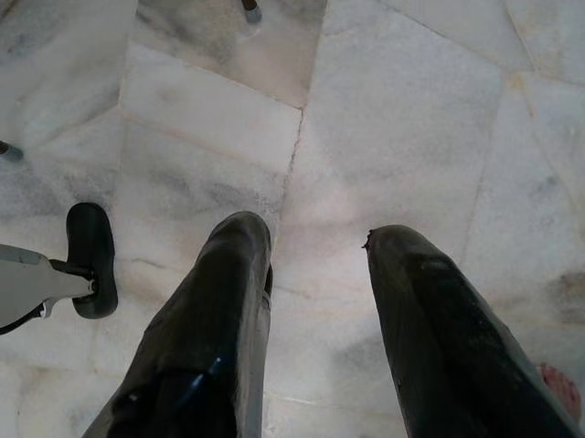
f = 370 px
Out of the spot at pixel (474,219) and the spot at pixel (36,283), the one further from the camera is the spot at pixel (474,219).
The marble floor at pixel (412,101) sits 639 mm from the camera.
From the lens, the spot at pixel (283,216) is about 643 mm away.
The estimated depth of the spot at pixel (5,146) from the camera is 598 mm.
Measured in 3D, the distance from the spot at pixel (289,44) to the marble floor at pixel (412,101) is 235 mm.
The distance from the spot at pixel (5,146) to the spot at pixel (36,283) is 292 mm.
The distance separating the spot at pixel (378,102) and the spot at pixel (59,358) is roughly 718 mm.
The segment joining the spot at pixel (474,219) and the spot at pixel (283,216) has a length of 340 mm.
